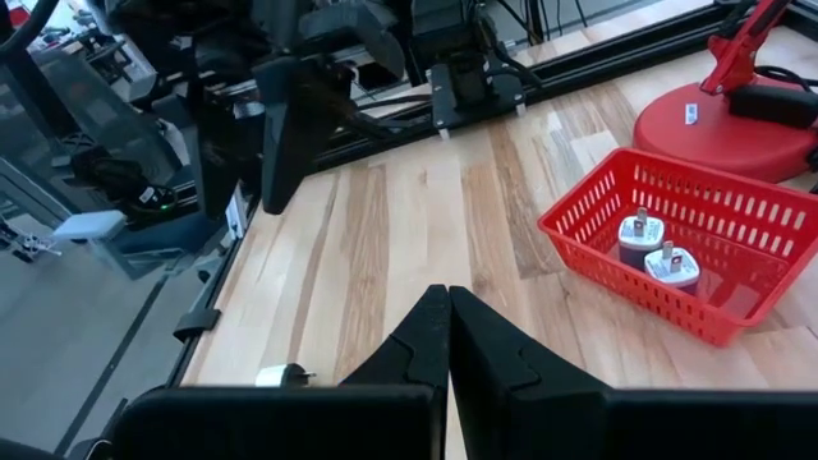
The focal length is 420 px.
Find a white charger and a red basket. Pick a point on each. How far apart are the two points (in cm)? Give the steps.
White charger: pixel (671, 266), depth ≈ 28.1 cm
Red basket: pixel (739, 221), depth ≈ 29.9 cm
Offset in the image plane ≈ 6.9 cm
Depth offset = 29.9 - 28.1 = 1.8 cm
Straight-line distance = sqrt(offset in the image plane^2 + depth offset^2) = sqrt(6.9^2 + 1.8^2) = 7.1 cm
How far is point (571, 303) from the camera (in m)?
0.34
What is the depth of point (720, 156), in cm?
35.0
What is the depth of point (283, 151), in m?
0.22
